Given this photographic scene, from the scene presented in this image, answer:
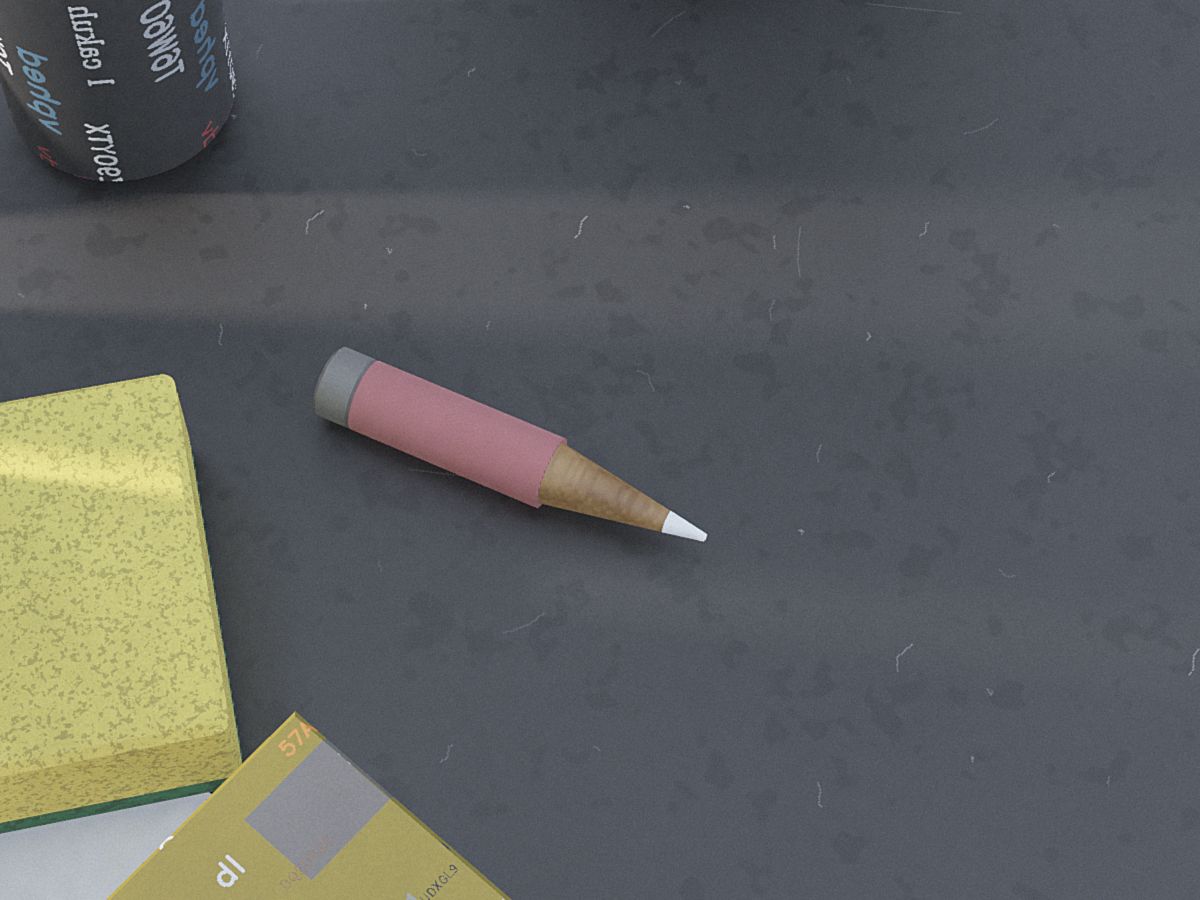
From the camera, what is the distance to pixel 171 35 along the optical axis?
58.2cm

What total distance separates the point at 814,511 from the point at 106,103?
0.205 meters

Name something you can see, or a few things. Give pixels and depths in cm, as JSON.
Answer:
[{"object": "marker", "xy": [479, 443], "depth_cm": 57.5}]

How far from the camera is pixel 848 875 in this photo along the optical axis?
54.6 cm

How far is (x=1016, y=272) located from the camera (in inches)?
24.56

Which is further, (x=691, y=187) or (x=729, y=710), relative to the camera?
(x=691, y=187)

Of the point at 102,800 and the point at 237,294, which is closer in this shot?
the point at 102,800

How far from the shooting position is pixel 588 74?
650mm

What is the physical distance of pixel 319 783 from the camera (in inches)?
14.89

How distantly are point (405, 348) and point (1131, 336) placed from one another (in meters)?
0.189

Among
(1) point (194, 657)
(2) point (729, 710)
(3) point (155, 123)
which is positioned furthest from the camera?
(3) point (155, 123)

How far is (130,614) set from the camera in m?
0.530

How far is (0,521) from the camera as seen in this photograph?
53.9 centimetres

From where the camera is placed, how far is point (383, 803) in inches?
14.84

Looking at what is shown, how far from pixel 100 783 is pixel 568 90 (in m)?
0.234

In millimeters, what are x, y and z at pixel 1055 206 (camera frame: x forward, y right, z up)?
(634, 122, 65)

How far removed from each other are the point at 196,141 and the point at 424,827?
29.5cm

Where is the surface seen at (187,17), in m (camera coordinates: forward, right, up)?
(0.583, -0.102, 0.107)
